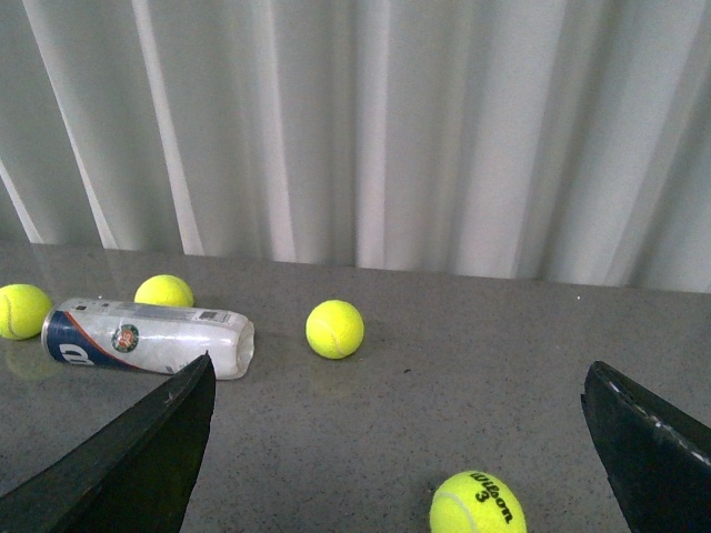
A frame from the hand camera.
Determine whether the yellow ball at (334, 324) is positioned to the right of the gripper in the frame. No.
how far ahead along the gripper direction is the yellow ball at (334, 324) 329 millimetres.
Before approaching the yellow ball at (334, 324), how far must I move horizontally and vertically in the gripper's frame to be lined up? Left: 33 millimetres, then down: 234 millimetres.
